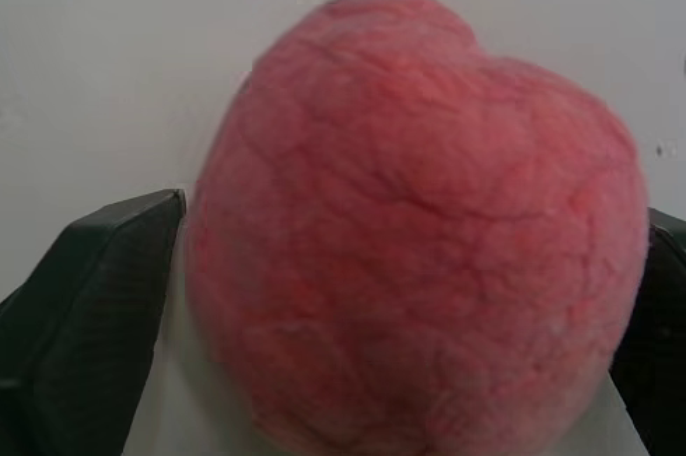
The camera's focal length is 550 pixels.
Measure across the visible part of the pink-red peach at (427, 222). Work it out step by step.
Real size ≈ 5.4 cm
Edge pixels: (292, 447), (524, 62)
Size in pixels = √((524 - 292)² + (447 - 62)²) = 449 px
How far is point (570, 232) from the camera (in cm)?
5.9
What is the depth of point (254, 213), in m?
0.064
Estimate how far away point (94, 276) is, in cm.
6.5
